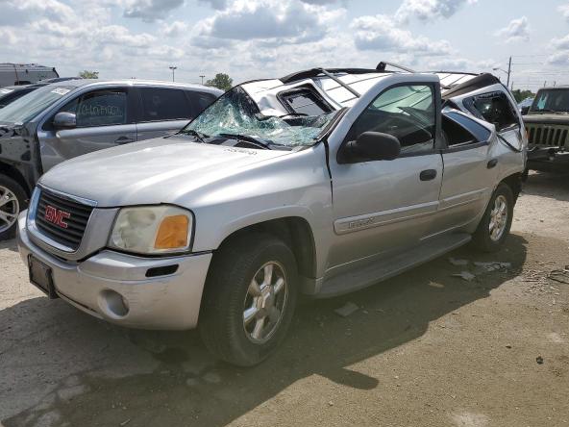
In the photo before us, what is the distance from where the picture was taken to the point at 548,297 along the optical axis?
4521mm

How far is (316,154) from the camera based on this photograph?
3.31m

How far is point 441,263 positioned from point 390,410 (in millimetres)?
2714

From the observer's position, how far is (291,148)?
11.0ft

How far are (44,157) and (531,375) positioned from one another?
511 centimetres

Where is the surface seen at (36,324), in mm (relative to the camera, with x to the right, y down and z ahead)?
(-1733, 774, 3572)

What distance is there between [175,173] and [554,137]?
8.87m

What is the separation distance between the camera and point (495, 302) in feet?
14.3

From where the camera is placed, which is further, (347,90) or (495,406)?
(347,90)

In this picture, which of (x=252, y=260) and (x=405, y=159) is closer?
(x=252, y=260)

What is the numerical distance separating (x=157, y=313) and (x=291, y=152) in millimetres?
1291

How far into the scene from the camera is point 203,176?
2.86 metres

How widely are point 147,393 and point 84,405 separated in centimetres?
33

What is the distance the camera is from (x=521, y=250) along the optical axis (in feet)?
19.1

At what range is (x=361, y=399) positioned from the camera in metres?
2.88

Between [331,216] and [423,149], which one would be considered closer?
[331,216]

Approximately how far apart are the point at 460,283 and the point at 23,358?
142 inches

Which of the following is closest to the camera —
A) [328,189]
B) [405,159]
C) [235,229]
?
[235,229]

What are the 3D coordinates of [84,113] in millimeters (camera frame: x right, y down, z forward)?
(-2345, -1164, 6013)

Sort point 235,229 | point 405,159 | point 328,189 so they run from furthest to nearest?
point 405,159 → point 328,189 → point 235,229

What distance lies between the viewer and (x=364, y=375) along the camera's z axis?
10.2 ft

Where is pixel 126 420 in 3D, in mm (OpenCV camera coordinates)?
(-797, 1044, 2589)

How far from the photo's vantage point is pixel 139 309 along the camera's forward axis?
264cm
